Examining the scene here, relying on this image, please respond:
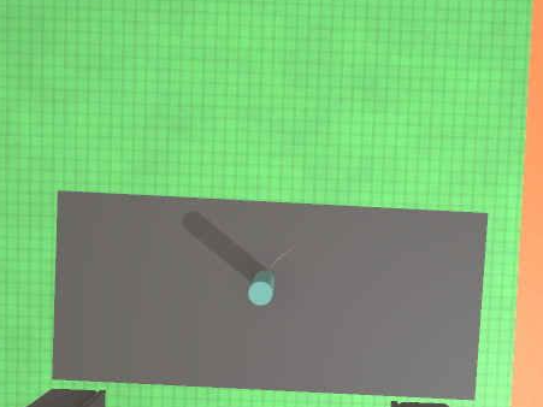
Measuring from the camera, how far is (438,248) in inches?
17.92

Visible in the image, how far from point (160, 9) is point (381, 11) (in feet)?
0.77

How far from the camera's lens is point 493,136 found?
45.7 centimetres

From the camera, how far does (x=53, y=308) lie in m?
0.47

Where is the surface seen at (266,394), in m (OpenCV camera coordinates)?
(-0.005, 0.212, 0.456)

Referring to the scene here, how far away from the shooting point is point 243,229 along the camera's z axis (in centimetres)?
46.2

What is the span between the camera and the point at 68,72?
47.2 cm

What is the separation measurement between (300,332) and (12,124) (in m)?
0.38

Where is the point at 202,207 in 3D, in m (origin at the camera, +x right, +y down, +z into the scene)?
(-0.074, 0.006, 0.464)

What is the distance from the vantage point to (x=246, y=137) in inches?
18.31

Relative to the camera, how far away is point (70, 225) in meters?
0.47

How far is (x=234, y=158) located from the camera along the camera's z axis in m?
0.47
